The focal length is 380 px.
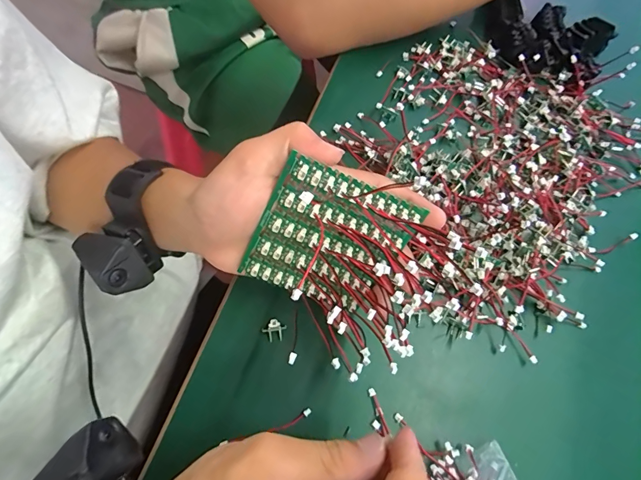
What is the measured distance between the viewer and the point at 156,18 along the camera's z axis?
1.691ft

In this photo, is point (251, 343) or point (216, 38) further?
point (216, 38)

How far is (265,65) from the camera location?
0.557 metres

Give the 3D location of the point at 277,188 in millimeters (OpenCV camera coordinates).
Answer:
(-23, -28, 206)

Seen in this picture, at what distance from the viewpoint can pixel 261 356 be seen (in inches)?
10.40

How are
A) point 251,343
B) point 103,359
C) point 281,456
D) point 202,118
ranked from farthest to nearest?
point 202,118 > point 103,359 > point 251,343 > point 281,456

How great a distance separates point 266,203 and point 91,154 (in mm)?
190

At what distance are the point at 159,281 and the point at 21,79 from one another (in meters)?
0.209

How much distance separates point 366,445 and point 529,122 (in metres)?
0.319

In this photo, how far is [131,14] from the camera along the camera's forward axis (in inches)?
20.53

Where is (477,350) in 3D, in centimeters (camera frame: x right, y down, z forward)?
(11.2, 7.9, 27.5)

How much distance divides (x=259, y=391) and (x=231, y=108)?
43.9 cm

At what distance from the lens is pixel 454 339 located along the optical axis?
27.4 cm

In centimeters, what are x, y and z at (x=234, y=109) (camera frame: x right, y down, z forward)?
(-12.8, -19.4, 56.9)

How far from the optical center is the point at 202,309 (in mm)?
445

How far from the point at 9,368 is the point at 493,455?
0.337m

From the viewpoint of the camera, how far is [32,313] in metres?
0.311

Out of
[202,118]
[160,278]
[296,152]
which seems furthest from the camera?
[202,118]

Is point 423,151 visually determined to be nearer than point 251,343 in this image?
No

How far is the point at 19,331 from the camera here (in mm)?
299

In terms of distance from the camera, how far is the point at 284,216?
216 millimetres

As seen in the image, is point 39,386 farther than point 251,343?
Yes

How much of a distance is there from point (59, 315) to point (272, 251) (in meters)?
0.210
